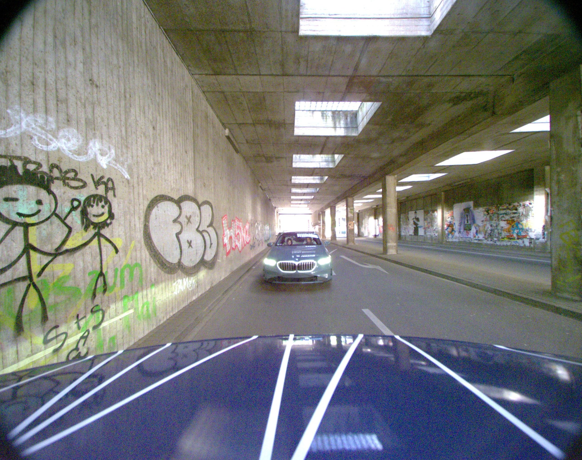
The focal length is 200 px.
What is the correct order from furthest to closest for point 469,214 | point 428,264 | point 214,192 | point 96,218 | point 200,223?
point 469,214 → point 428,264 → point 214,192 → point 200,223 → point 96,218

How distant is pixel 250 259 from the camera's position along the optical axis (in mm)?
10720

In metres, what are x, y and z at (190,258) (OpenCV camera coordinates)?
(-2.15, 0.56, 4.31)

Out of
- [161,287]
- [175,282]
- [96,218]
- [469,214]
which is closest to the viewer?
[96,218]

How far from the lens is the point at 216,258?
231 inches

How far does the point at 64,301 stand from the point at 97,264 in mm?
443

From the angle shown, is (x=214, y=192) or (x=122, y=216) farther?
(x=214, y=192)

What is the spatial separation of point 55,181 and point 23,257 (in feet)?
2.31

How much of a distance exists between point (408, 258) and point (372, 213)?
24912mm

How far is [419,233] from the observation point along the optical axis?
21.2 m

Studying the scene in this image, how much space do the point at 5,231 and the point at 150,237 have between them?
1.58 metres

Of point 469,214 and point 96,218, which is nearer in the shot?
point 96,218

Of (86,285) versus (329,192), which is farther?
(329,192)

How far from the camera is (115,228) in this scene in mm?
2511

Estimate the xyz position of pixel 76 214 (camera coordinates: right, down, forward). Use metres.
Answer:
(-2.18, -0.18, 2.06)

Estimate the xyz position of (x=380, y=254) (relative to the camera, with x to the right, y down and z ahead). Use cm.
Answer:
(508, 125, 1172)

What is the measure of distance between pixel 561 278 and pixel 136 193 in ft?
24.0

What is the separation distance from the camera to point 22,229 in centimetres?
164

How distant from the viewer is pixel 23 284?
163 centimetres

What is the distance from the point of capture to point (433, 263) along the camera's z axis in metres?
8.42

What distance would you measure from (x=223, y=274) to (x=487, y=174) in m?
17.2

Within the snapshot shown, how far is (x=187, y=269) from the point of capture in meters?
4.15

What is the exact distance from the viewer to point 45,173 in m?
1.80
